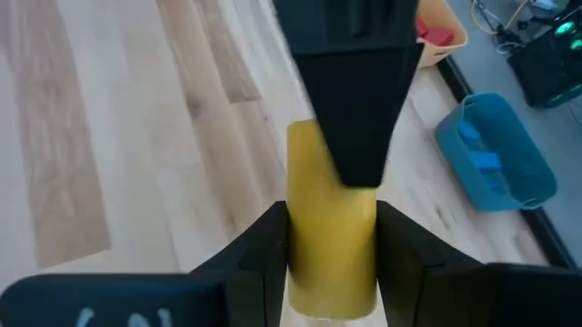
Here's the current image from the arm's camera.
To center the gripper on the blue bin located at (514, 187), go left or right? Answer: right
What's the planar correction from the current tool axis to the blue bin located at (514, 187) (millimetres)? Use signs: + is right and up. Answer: (298, -118)
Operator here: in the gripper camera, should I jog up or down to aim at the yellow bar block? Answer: up
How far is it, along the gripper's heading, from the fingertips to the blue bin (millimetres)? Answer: 282
